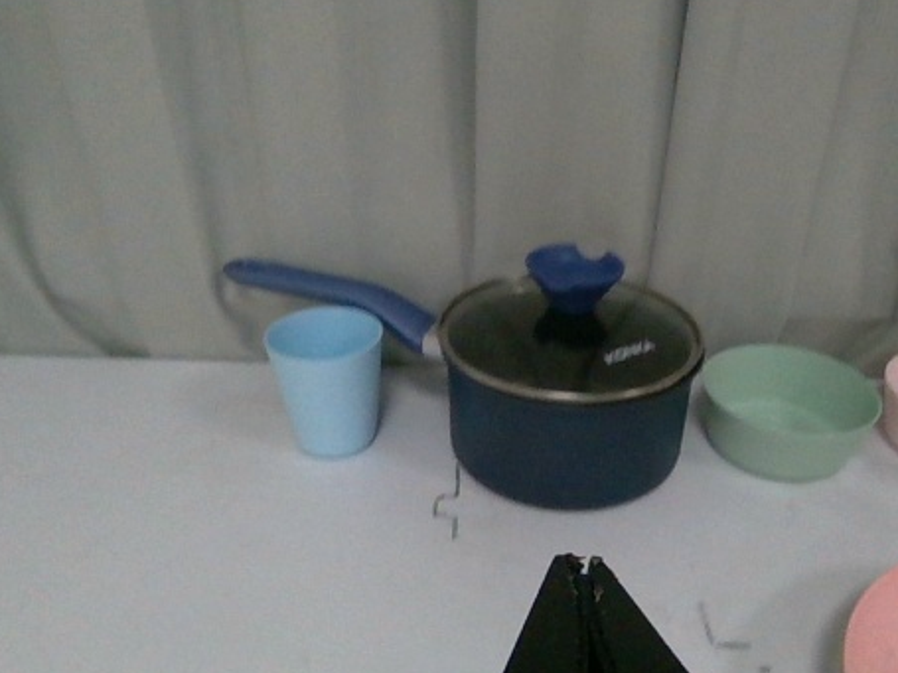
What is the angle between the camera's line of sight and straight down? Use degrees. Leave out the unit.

61

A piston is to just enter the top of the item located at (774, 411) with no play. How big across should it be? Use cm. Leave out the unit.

10.6

